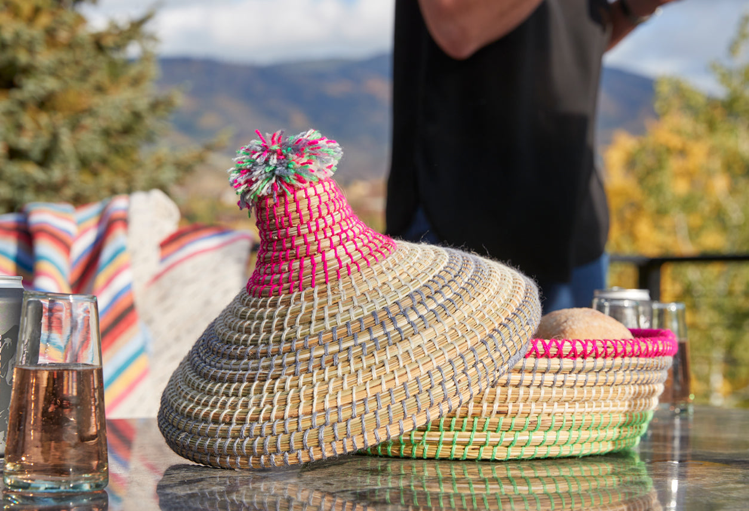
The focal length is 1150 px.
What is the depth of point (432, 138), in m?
1.573
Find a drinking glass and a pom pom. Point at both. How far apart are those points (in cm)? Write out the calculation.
Drinking glass: pixel (681, 359), depth: about 130.7 cm
Pom pom: pixel (281, 164), depth: about 89.7 cm
Offset in the image plane: about 46.1 cm
Depth offset = 130.7 - 89.7 = 41.0 cm
Total distance = sqrt(offset in the image plane^2 + depth offset^2) = sqrt(46.1^2 + 41.0^2) = 61.7 cm
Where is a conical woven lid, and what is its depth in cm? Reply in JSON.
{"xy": [338, 328], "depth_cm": 86.5}
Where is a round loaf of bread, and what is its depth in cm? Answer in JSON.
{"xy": [580, 325], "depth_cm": 100.4}
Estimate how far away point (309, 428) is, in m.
0.839
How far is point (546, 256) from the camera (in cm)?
158.8
